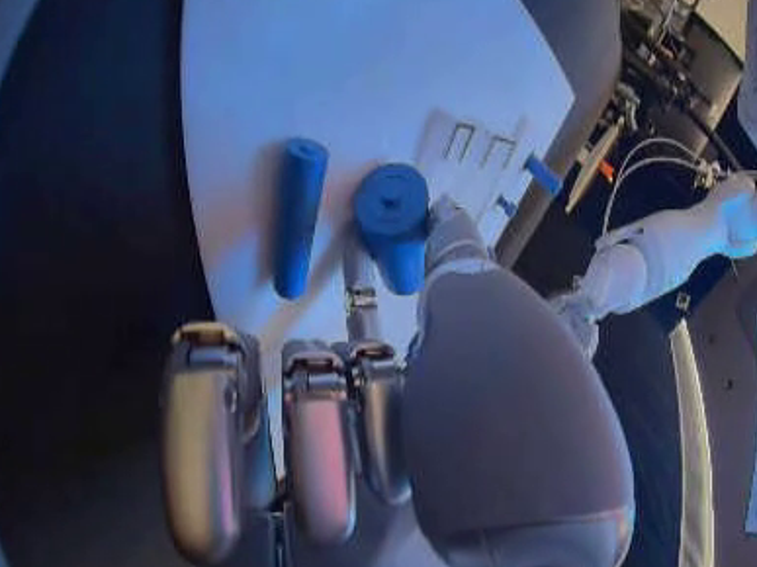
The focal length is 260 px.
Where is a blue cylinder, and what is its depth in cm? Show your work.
Position in the image: (298, 212)
Endpoints: (284, 297), (306, 140)
Size in pixels = √((306 - 284)² + (297 - 140)²) = 159 px
Physical size ≈ 5.1 cm
Depth = focal length × physical size / size in pixels = 260 × 5.1 / 159 = 8.3 cm
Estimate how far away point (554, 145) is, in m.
0.321
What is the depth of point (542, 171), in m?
0.234
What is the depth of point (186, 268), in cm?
7.1
